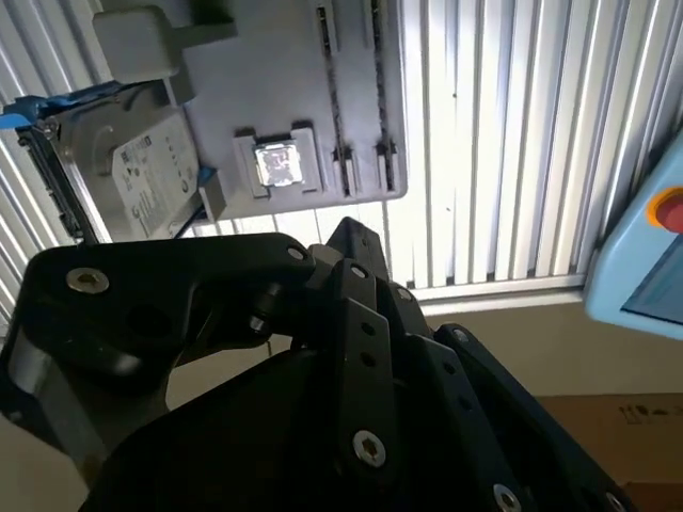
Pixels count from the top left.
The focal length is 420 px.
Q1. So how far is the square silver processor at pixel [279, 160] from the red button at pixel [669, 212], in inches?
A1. 12.2

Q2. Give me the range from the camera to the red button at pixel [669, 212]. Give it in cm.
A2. 32.5

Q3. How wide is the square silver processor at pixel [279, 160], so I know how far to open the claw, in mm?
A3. 35

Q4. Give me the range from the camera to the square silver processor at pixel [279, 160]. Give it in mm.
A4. 341

